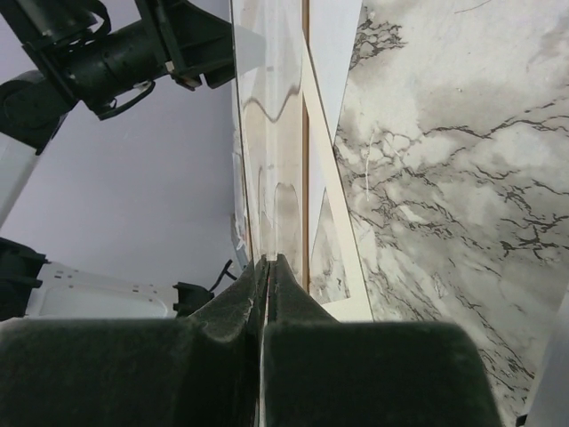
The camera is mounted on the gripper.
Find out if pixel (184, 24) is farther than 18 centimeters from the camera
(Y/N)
Y
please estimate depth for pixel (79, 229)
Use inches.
30.1
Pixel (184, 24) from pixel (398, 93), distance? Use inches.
9.8
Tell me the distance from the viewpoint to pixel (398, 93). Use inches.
6.9
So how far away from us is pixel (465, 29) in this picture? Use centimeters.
13.2
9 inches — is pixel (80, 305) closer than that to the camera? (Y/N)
N
